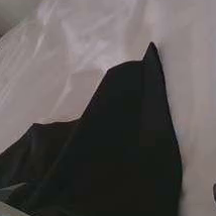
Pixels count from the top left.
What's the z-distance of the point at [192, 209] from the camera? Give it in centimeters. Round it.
22cm
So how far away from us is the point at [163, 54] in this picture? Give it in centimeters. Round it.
34cm
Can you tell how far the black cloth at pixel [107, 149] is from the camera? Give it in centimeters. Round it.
31cm
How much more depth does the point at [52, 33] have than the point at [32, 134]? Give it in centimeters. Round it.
30cm
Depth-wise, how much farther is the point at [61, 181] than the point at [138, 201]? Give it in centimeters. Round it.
7cm
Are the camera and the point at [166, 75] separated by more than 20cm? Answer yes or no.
yes
